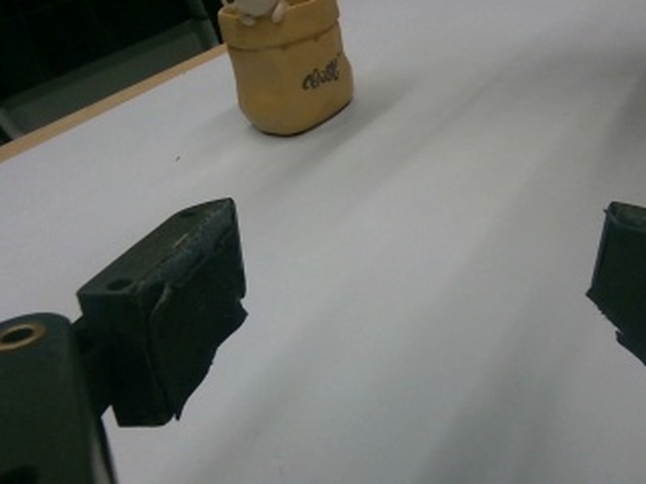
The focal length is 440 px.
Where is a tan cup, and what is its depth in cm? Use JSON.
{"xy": [287, 55], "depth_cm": 27.1}
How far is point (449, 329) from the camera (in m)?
0.172
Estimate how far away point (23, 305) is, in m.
0.217
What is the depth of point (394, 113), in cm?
31.0
